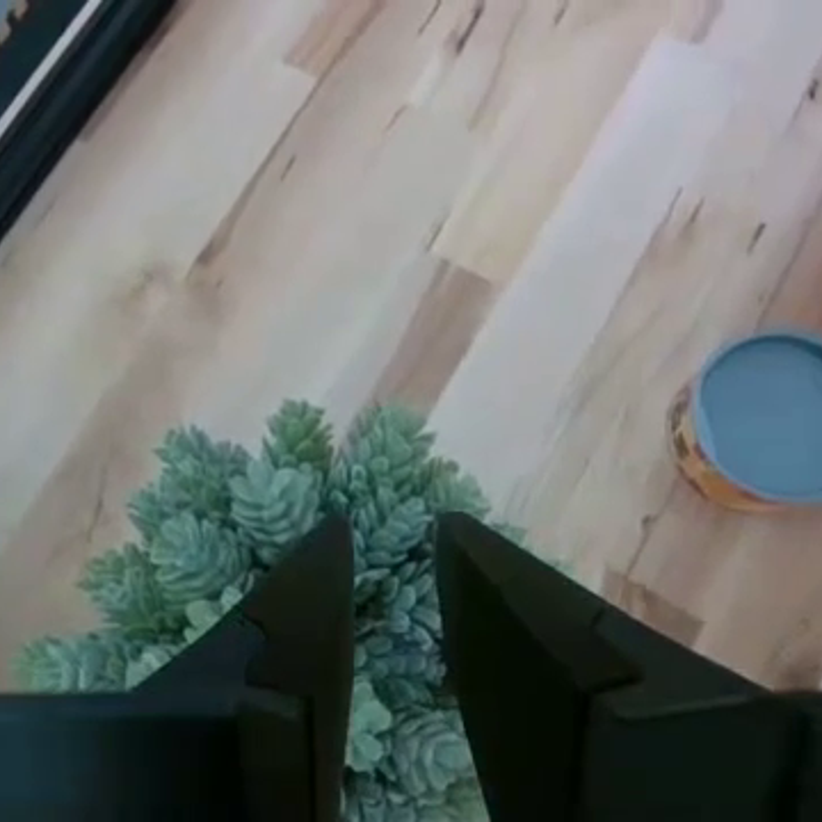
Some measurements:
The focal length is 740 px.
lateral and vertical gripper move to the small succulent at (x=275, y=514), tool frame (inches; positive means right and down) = (-1, 1)
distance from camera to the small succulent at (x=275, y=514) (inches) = 7
